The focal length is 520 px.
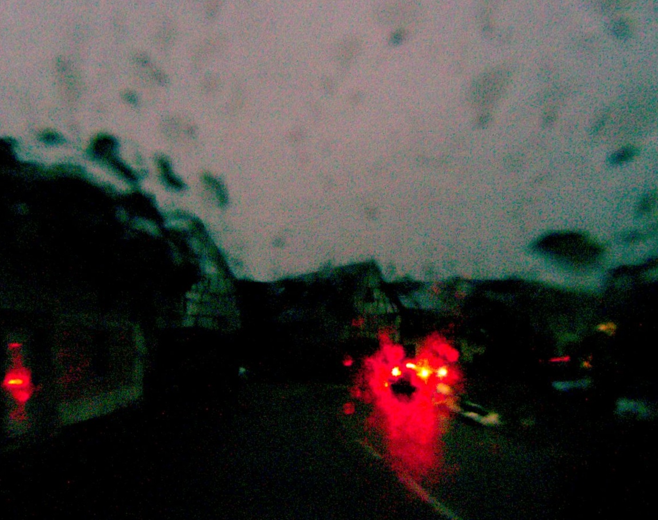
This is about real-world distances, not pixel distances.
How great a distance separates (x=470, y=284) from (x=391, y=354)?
83.5 feet

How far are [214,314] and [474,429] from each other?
23.9 metres

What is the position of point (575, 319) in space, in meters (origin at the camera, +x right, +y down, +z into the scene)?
(24.82, 6.50, 56.91)

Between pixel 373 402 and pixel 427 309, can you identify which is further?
pixel 427 309

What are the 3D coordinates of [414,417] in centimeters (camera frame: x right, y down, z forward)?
(255, 472, 1553)

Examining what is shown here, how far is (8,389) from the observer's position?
8647 millimetres

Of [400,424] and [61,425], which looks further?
[400,424]

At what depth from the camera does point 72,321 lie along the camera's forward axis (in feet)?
36.3

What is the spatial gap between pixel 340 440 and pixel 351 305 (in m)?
27.9

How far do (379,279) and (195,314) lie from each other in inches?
585

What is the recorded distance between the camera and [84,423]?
434 inches

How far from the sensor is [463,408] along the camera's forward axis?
16.9 m

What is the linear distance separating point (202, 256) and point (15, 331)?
83.2 ft

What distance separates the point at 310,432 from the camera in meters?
12.0

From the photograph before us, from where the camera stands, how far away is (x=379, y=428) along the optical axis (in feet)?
41.5

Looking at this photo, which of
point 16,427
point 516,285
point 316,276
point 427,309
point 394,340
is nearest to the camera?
point 16,427

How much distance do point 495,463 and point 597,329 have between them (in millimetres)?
22338

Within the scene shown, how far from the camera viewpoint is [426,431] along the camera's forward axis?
40.4 ft

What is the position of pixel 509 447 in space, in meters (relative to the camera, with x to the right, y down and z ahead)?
(3.47, 3.63, 10.11)

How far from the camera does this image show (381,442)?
10450 mm

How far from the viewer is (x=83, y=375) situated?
444 inches

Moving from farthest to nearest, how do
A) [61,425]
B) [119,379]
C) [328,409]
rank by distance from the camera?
1. [328,409]
2. [119,379]
3. [61,425]

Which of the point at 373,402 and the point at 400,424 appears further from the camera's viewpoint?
the point at 373,402
